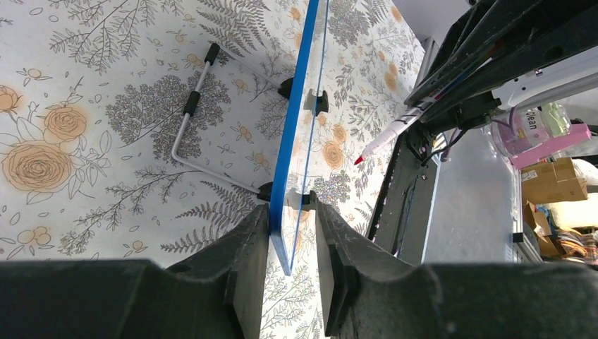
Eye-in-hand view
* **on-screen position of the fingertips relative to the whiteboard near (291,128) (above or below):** below
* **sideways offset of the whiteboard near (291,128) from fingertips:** left by 0.2 cm
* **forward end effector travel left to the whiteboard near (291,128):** 2.9 cm
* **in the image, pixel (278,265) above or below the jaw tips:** below
